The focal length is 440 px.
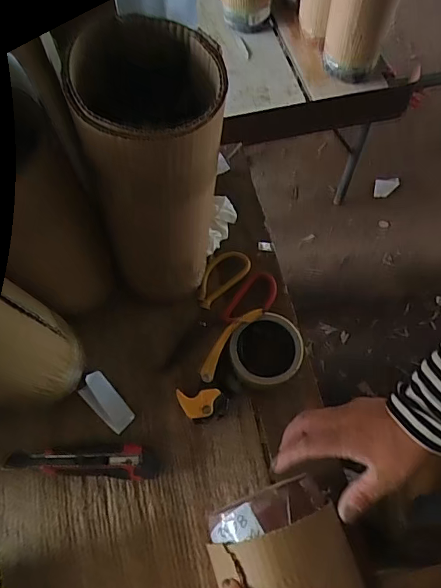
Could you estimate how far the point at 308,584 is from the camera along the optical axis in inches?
14.99

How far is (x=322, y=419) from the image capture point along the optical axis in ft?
1.428

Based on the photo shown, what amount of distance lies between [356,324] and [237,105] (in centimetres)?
69.5

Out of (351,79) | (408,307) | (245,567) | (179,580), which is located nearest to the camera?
(245,567)

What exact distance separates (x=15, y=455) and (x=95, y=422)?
10.3cm

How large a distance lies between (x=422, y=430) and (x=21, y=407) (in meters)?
0.447

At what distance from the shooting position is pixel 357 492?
1.281 feet

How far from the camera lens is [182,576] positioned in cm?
50.5

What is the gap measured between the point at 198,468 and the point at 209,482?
0.069 feet

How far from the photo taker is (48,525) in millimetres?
523

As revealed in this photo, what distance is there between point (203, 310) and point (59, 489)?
28.5 centimetres

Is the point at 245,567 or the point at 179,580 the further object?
the point at 179,580

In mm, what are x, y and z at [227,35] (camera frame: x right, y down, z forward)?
(19, -669, 1149)

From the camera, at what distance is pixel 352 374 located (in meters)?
1.233

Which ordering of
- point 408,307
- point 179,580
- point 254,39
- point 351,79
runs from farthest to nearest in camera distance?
point 408,307
point 254,39
point 351,79
point 179,580

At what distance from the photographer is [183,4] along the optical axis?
34.0cm

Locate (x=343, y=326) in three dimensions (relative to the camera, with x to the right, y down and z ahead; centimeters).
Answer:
(36.3, 9.7, 130.8)

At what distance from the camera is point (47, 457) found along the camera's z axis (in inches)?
21.33

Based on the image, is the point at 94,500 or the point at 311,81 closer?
the point at 94,500

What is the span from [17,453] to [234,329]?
0.309 metres

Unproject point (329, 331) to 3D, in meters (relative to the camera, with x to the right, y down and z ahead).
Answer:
(0.320, 0.108, 1.296)

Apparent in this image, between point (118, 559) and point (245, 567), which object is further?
point (118, 559)

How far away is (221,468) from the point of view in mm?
545
